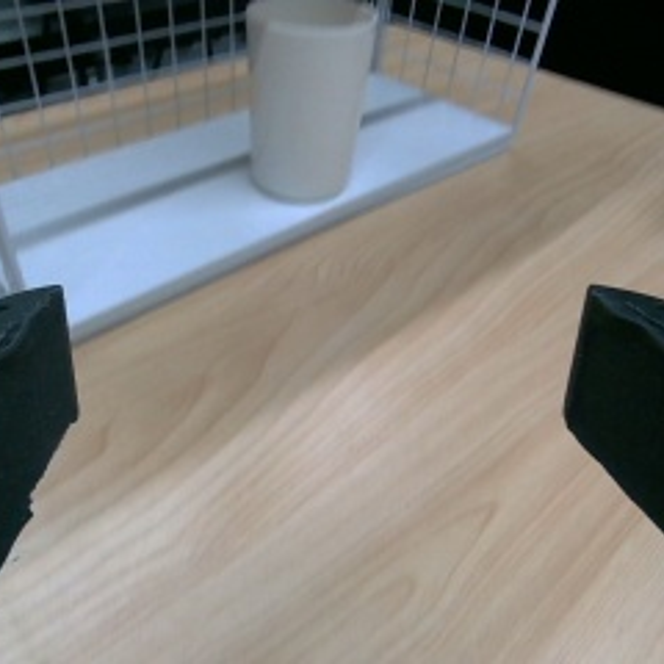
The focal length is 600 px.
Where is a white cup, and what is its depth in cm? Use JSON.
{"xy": [311, 34], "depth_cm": 30.2}
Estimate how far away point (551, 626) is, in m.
0.207
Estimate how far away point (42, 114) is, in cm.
49.3
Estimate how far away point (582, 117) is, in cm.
54.2
